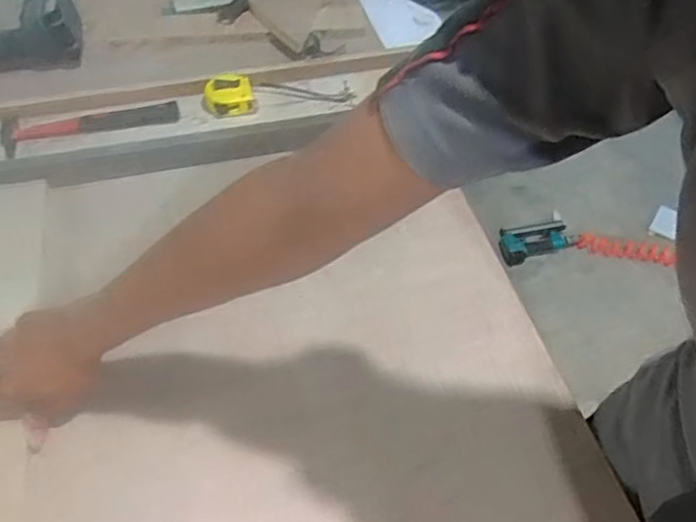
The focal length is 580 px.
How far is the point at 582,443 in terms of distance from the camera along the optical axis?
1.840 ft

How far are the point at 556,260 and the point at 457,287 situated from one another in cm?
127.8

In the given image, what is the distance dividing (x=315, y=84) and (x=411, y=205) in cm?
62.6

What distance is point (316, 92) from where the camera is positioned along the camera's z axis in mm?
900

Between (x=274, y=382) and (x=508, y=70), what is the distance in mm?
419

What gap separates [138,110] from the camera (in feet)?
2.81

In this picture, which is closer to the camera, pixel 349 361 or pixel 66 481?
pixel 66 481

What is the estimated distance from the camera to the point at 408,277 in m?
0.71

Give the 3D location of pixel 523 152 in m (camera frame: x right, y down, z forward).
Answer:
(0.086, -0.053, 0.296)

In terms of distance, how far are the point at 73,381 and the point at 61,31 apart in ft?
2.23

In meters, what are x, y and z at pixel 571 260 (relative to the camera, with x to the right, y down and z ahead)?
(0.696, 0.003, 1.859)

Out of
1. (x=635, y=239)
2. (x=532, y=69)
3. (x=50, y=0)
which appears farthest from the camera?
(x=635, y=239)

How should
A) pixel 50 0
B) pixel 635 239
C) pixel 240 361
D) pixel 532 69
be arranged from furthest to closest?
pixel 635 239
pixel 50 0
pixel 240 361
pixel 532 69

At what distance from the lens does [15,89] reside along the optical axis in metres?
0.94

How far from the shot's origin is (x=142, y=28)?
3.461ft

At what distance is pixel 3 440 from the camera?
52.9cm

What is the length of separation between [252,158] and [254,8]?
1.207 ft

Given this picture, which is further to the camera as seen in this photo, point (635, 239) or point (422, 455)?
point (635, 239)

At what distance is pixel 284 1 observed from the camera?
3.530 feet

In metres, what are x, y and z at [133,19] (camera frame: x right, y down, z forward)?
(-0.391, -0.437, 1.076)

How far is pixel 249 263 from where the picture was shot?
0.39 metres

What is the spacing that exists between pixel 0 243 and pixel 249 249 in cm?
51.5

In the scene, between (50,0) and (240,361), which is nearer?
(240,361)
